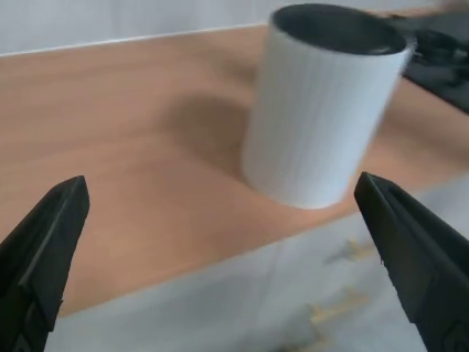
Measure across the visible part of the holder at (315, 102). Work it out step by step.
Real span ≈ 13.6 cm
Edges: (259, 75), (374, 131)
Apparent span = √((374 - 259)² + (131 - 75)²) = 128 px
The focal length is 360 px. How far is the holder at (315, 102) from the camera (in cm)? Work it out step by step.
Distance = focal length × real span / apparent span = 360 × 13.6 / 128 = 38.2 cm
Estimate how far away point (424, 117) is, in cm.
63.8
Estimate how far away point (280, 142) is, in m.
0.401
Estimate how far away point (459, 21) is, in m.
1.010
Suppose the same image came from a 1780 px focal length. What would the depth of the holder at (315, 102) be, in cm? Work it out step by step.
Distance = focal length × real span / apparent span = 1780 × 13.6 / 128 = 189.1 cm
